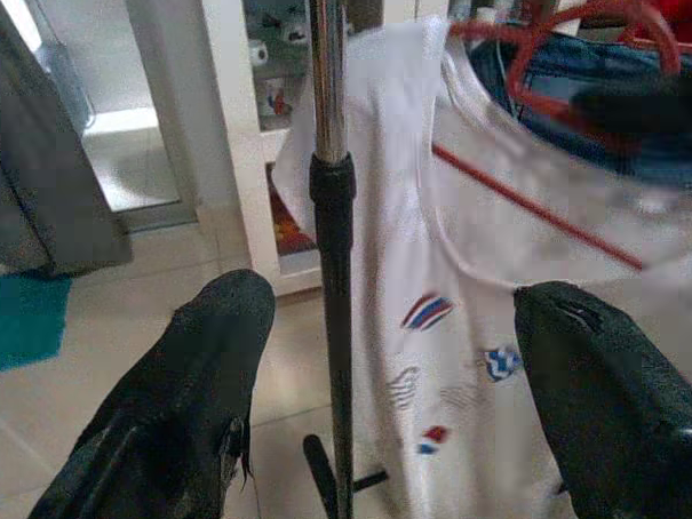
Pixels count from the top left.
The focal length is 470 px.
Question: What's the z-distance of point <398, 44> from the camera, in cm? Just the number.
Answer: 30.5

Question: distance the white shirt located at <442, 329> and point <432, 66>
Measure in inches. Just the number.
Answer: 8.4

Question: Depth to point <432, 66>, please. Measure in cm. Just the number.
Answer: 30.8

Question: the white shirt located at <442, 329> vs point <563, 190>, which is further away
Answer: white shirt located at <442, 329>

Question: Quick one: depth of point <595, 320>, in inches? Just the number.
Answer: 3.1

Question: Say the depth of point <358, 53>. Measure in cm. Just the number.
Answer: 30.7

